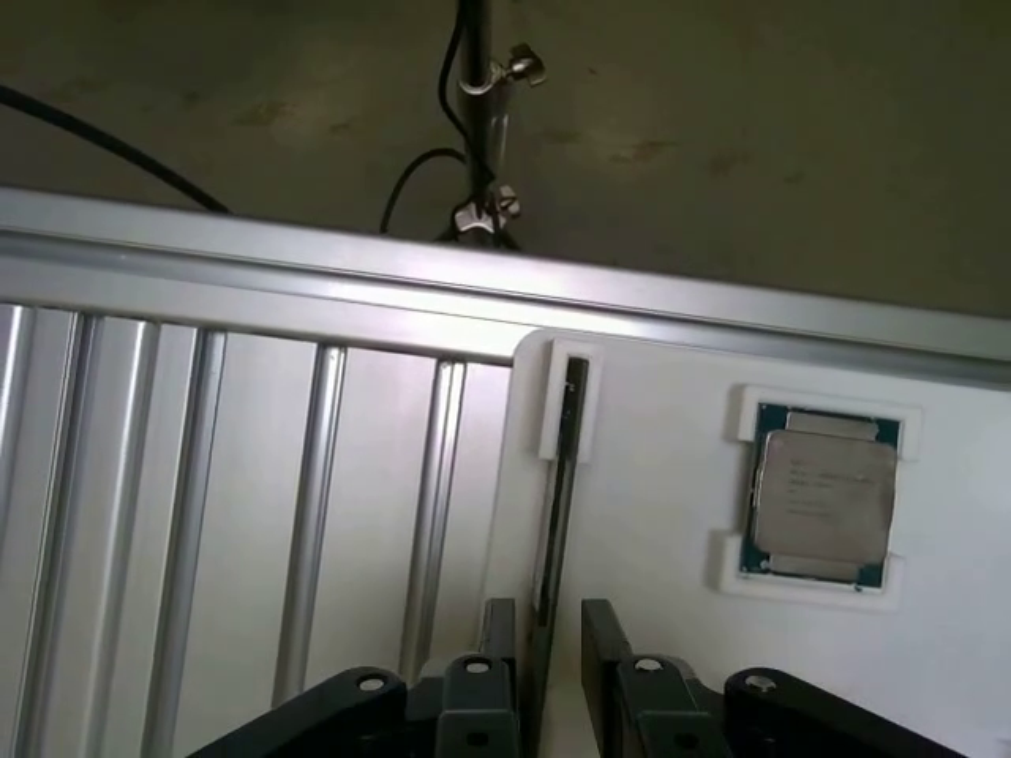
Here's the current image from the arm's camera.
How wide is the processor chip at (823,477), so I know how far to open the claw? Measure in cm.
4.3 centimeters

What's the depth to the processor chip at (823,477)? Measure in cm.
18.7 centimeters

